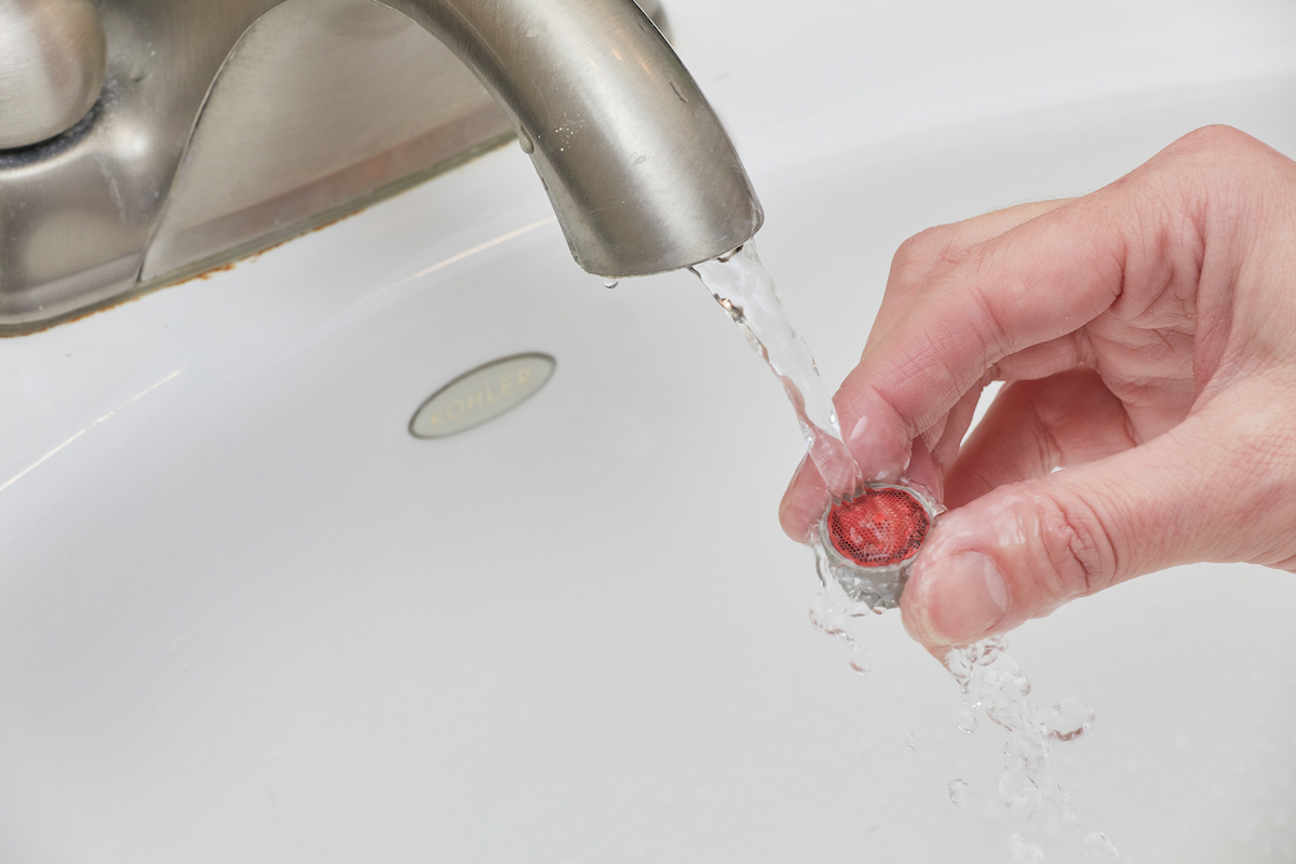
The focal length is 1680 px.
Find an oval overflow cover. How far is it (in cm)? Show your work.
Location: (481, 395)
Opposite edges: (409, 430), (553, 361)
Apparent size = sqrt((553 - 409)^2 + (430 - 361)^2) = 160 px
True size: about 3.5 cm
Depth = focal length * true size / apparent size = 1680 * 3.5 / 160 = 36.8 cm
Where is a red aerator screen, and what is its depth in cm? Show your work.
Location: (879, 527)
Opposite edges: (828, 532), (931, 521)
Apparent size = sqrt((931 - 828)^2 + (532 - 521)^2) = 104 px
True size: about 1.9 cm
Depth = focal length * true size / apparent size = 1680 * 1.9 / 104 = 30.7 cm
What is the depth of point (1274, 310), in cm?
30.5
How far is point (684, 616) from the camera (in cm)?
40.5
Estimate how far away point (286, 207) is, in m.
0.341
